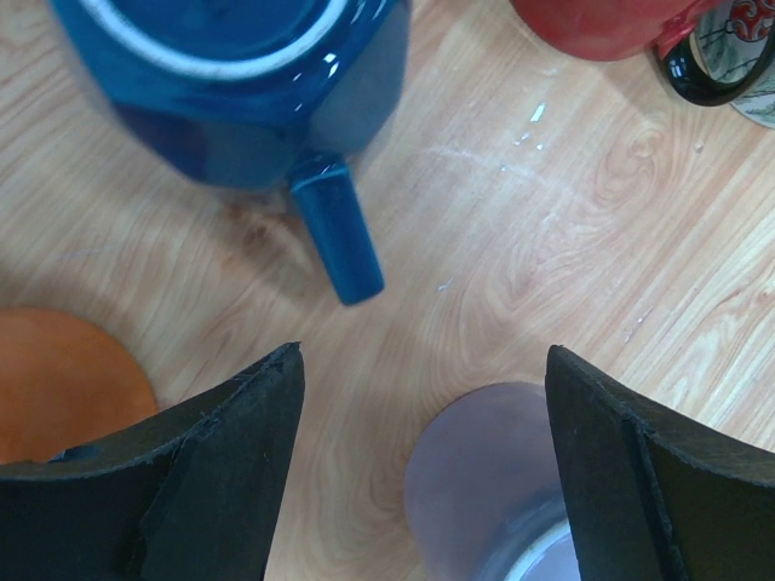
[request] Sliding the blue mug located at column 250, row 85 toward the orange mug located at column 24, row 384? Push it right or left, as the camera sees it?
[reply] left
[request] Suppose a person claims the orange mug located at column 24, row 384 is closer to the lens than the blue mug located at column 250, row 85. Is that person right or wrong?
[reply] wrong
[request] Were the blue mug located at column 250, row 85 and the orange mug located at column 24, row 384 swapped, would the camera then see the orange mug located at column 24, row 384 to the left or right of the blue mug located at column 250, row 85?
[reply] right
